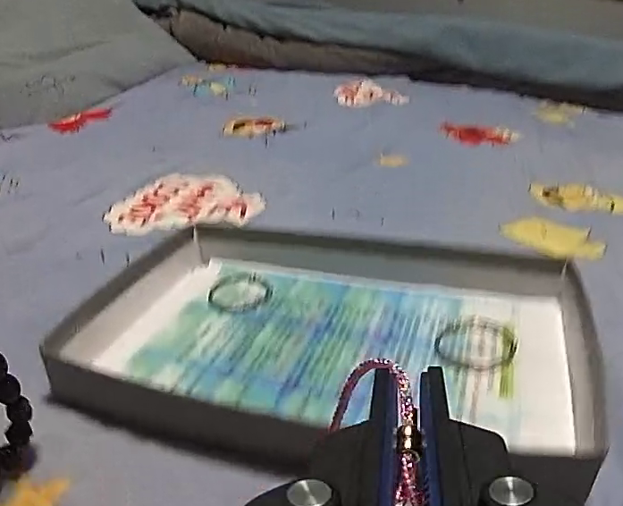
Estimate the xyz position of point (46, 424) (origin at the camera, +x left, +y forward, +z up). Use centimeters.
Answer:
(15.2, 27.3, -9.3)

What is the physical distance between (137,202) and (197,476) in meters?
0.373

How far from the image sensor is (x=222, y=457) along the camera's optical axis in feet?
0.831

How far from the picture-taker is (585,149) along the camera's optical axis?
2.453ft

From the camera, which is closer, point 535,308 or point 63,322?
point 63,322

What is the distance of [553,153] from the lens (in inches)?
28.64

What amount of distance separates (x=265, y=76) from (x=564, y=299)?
3.126 ft

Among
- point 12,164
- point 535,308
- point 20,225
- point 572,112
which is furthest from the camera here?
point 572,112

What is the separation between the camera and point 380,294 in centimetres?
38.9

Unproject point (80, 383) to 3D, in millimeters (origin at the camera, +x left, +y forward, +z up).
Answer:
(126, 274, -69)

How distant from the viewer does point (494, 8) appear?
208.4 cm

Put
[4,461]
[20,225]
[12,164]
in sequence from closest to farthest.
[4,461] < [20,225] < [12,164]

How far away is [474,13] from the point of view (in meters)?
2.126

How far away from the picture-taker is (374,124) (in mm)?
838

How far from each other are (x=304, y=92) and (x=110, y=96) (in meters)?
0.383

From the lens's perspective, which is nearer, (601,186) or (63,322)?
(63,322)

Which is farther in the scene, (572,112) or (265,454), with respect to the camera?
(572,112)

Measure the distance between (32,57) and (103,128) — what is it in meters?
0.319

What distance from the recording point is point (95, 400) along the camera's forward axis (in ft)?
0.901

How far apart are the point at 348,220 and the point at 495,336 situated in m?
0.216

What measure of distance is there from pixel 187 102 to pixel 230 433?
32.19 inches

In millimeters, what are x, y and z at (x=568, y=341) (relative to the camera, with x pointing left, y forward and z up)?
(-159, 313, -56)

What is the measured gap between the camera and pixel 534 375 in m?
0.292
